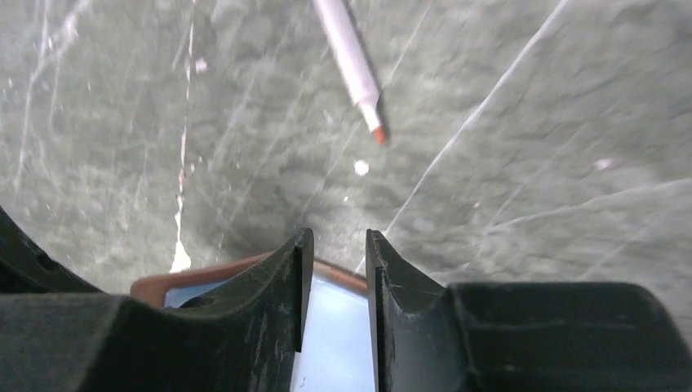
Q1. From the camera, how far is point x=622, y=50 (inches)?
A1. Approximately 5 inches.

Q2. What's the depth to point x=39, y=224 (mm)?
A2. Approximately 304 millimeters.

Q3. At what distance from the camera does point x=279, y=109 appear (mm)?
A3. Approximately 184 millimeters.

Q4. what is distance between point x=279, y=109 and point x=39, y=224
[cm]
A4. Approximately 27 centimeters.

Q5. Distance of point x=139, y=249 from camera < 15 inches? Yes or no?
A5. Yes.

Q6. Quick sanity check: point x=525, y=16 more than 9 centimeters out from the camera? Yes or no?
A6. Yes.

